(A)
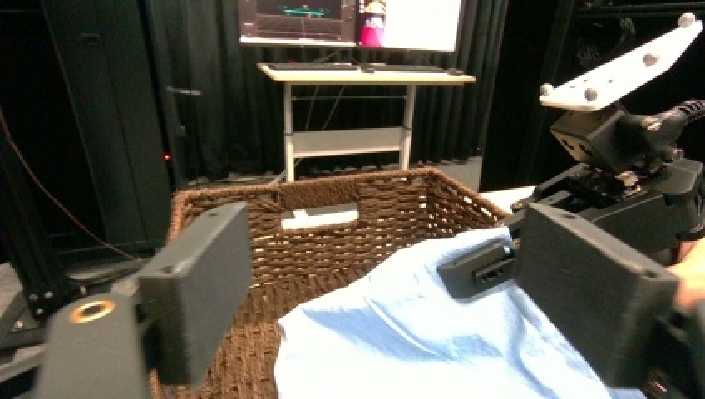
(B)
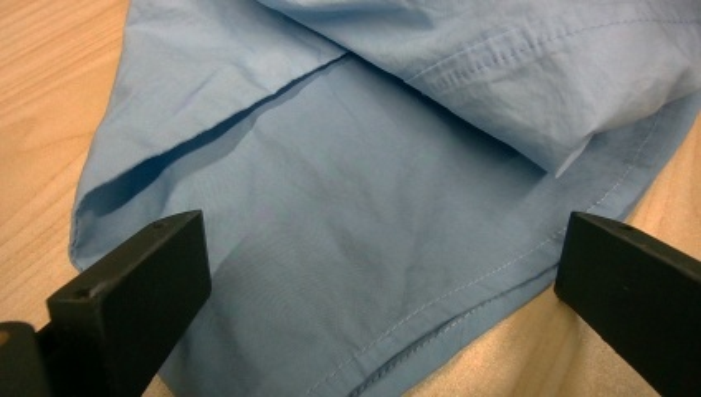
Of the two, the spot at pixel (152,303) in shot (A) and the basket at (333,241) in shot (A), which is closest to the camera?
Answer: spot at pixel (152,303) in shot (A)
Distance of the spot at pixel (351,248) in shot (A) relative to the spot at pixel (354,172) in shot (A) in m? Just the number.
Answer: 2.27
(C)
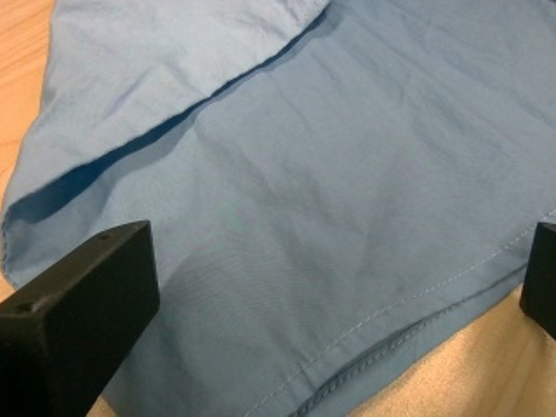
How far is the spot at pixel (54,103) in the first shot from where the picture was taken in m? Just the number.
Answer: 1.19
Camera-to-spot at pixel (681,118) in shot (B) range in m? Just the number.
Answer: 0.12
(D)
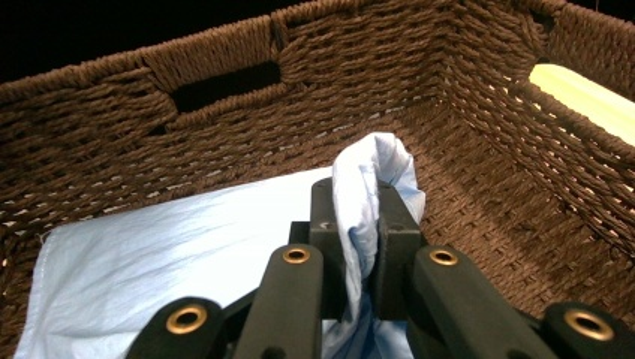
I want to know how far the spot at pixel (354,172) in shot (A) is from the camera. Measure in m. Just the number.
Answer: 2.66
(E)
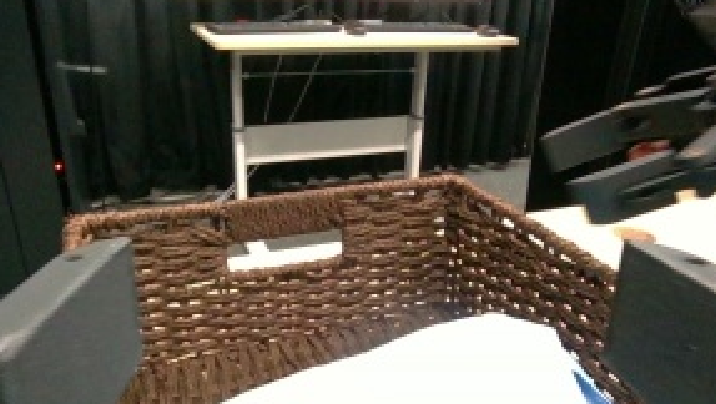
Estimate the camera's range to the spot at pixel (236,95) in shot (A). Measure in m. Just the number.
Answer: 2.16
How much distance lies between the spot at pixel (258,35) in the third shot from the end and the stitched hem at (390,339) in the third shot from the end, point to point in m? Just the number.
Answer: 0.11
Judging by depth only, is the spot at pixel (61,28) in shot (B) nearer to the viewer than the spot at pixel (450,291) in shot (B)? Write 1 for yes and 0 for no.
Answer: 0
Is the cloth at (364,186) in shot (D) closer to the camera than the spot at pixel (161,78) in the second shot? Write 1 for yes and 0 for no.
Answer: 1
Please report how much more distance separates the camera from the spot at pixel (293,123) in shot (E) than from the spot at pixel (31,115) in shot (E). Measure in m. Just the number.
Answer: 1.10
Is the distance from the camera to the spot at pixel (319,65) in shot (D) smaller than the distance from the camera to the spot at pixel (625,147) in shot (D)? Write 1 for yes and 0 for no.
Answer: 0
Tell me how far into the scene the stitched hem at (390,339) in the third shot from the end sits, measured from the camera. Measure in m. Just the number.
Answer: 0.09
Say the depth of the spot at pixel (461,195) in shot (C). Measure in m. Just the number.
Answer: 0.10
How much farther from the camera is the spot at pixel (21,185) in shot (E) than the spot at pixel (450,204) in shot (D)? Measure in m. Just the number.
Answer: 1.09
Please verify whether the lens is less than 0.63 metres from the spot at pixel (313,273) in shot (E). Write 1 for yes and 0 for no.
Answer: 1
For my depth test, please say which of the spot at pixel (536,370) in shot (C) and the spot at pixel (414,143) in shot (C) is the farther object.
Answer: spot at pixel (414,143) in shot (C)
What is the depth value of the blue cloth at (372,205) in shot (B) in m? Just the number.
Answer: 0.11
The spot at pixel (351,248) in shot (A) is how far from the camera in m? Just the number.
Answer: 0.40
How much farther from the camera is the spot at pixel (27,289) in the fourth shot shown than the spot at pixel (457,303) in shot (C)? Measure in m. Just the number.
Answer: 0.13
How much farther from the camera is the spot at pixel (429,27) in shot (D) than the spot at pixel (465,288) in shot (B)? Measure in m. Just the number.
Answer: 0.16
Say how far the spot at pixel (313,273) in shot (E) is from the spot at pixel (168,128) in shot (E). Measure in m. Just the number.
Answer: 2.05
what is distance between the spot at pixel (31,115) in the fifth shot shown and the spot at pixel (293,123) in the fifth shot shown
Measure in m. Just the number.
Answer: 1.22
